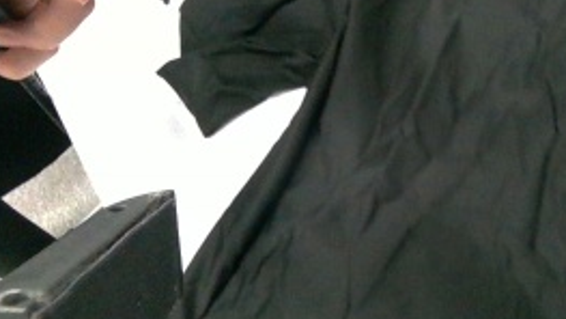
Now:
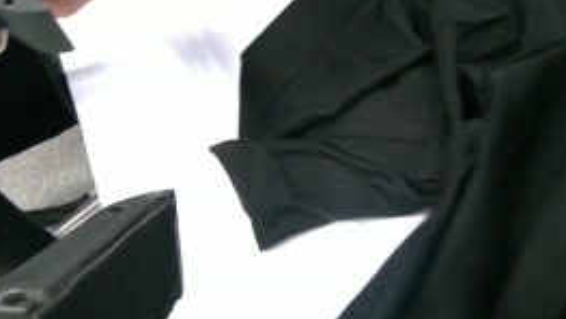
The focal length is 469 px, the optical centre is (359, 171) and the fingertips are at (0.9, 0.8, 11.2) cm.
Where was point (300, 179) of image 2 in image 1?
[228, 71]
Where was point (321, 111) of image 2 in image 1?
[244, 26]
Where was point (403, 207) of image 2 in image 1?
[307, 76]
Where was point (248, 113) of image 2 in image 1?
[188, 42]
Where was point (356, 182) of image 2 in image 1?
[271, 63]
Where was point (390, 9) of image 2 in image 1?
out of view
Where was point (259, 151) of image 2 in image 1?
[195, 60]
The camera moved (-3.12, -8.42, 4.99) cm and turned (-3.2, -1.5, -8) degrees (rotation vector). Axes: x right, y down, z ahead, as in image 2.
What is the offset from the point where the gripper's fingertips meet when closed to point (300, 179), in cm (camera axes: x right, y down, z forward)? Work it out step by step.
Same point in image 1: (228, 71)
Lens distortion: small
Without the rotation = (228, 71) rotated by (3.2, 1.5, 8) degrees = (256, 27)
Parallax in y = 27 − 179 = -152 px
Pixels from centre = 27 − 171 = -144 px
Depth = (focal length × move down − pixels from centre × move ahead) / parallax = (469 × (-8.42) − (-144) × 4.99) / (-152) = (-3948.98 − (-718.56)) / (-152) = -3230.42 / (-152) = 21.3 cm
Right of the camera = (x − centre x) × depth / focal length = (300 − 359) × 21.3 / 469 = -2.7 cm
Down from the camera = (y − centre y) × depth / focal length = (179 − 171) × 21.3 / 469 = 0.4 cm
From the fingertips = (right, down, depth) − fingertips = (-2.7, 0.4, 21.3) − (0.9, 0.8, 11.2) = (-3.6, -0.4, 10.1) cm
Is that point where the fingertips would close? no
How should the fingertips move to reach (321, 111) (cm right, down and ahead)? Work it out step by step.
Same point in image 1: (244, 26)
Lens distortion: small
Without the rotation = (244, 26) rotated by (3.2, 1.5, 8) degrees = (278, -16)
Parallax in y = -16 − 111 = -127 px
Pixels from centre = -16 − 171 = -187 px
Depth = (focal length × move down − pixels from centre × move ahead) / parallax = (469 × (-8.42) − (-187) × 4.99) / (-127) = (-3948.98 − (-933.13)) / (-127) = -3015.85 / (-127) = 23.7 cm
Right of the camera = (x − centre x) × depth / focal length = (321 − 359) × 23.7 / 469 = -1.9 cm
Down from the camera = (y − centre y) × depth / focal length = (111 − 171) × 23.7 / 469 = -3.0 cm
From the fingertips = (right, down, depth) − fingertips = (-1.9, -3.0, 23.7) − (0.9, 0.8, 11.2) = (-2.8, -3.8, 12.5) cm
Is that point where the fingertips would close? no
